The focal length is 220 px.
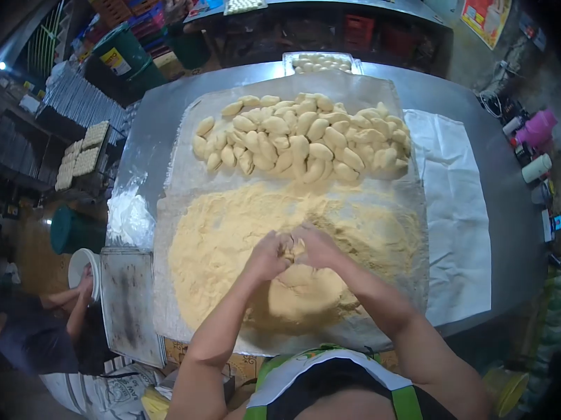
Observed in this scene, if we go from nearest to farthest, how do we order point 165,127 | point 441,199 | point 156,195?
point 441,199 < point 156,195 < point 165,127

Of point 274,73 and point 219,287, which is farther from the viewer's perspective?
point 274,73

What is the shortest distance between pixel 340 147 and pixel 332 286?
42.1cm

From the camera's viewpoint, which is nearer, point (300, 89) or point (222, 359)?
point (222, 359)

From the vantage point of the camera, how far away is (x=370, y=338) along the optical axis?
524mm

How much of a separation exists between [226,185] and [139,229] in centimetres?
36.5

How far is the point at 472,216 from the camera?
55.3cm

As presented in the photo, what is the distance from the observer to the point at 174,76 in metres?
2.03

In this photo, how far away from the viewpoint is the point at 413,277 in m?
0.56

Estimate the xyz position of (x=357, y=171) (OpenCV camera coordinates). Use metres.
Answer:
(0.247, -0.123, 0.651)

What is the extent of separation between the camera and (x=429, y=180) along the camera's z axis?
2.051 feet

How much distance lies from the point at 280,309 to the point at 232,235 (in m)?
0.26

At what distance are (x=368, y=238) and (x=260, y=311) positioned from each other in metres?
0.38

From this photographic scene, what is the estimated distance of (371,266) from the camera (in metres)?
0.59

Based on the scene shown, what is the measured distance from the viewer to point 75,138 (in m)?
1.13

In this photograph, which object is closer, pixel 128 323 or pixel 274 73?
pixel 128 323

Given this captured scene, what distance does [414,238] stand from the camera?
59.0 centimetres

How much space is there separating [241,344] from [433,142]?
1.01 meters

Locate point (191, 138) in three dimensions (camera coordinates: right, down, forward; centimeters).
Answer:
(-33.5, -27.7, 74.1)

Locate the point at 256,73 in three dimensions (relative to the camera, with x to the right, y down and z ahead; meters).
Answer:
(-0.101, -0.619, 0.830)

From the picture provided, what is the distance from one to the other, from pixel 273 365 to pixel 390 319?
356mm

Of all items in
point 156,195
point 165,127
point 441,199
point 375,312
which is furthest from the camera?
point 165,127

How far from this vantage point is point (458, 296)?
52.2cm
